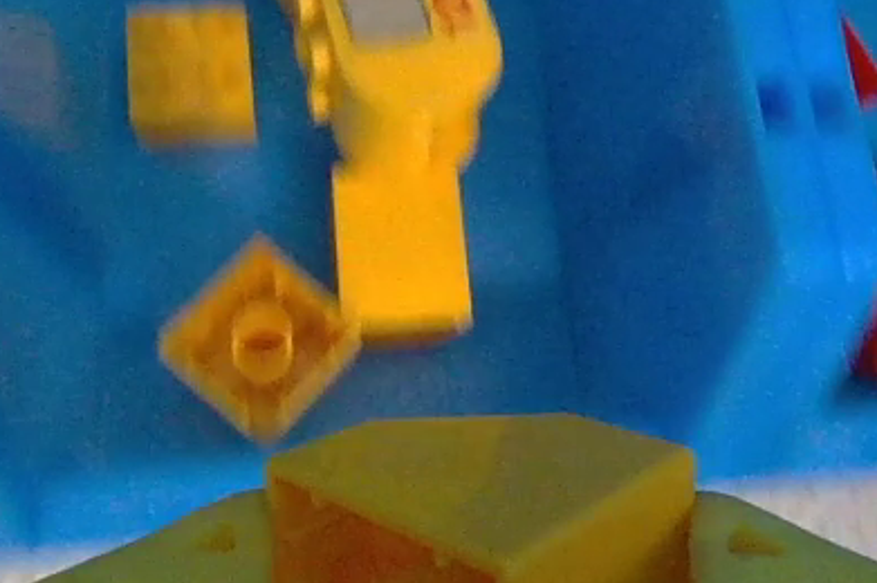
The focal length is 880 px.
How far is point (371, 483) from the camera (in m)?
0.08
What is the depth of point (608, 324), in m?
0.22
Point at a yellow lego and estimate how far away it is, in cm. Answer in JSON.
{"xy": [261, 339], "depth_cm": 19.3}
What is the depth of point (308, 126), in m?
0.25
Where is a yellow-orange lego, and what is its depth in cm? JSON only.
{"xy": [481, 570], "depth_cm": 7.0}
